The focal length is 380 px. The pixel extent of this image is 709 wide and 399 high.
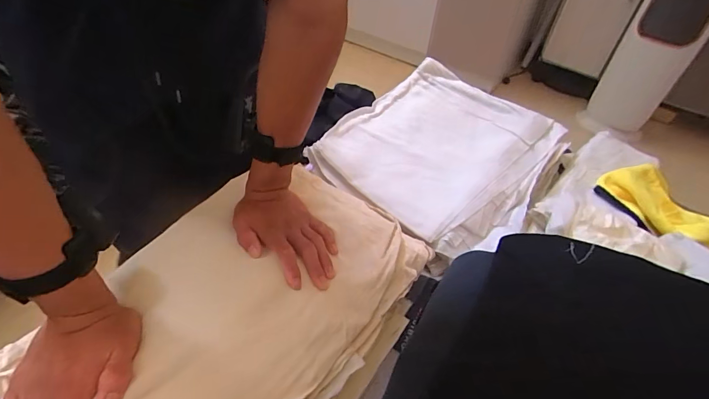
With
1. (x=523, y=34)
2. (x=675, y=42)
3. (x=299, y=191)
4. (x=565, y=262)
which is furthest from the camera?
(x=523, y=34)

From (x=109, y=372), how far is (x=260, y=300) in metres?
0.139

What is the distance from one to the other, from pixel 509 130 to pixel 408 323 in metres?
0.416

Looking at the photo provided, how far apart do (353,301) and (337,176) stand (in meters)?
0.223

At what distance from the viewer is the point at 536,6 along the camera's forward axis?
1988mm

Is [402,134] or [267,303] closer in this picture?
[267,303]

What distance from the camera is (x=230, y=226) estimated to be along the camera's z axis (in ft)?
1.590

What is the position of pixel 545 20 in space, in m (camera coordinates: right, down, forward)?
(0.980, -0.919, 1.957)

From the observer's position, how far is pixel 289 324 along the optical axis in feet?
1.259

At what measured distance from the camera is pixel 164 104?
0.525m

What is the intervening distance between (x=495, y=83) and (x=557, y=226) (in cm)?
179.6

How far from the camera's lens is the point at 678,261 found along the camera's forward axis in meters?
0.545

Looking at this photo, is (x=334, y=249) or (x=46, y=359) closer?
(x=46, y=359)

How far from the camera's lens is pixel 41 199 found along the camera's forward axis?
299 mm

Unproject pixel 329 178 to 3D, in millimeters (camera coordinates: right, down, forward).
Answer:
(-39, -33, 603)

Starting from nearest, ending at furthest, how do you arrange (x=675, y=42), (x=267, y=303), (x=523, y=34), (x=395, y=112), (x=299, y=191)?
(x=267, y=303) < (x=299, y=191) < (x=395, y=112) < (x=675, y=42) < (x=523, y=34)

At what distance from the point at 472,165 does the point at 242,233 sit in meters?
0.396

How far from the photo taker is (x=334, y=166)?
60.6 centimetres

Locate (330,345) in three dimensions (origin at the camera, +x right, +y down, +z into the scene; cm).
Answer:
(-2.5, 14.9, 39.1)

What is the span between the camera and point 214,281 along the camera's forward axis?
1.369 ft

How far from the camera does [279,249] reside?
1.454 ft

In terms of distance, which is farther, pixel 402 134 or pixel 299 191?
pixel 402 134

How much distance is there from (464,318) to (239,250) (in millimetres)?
272
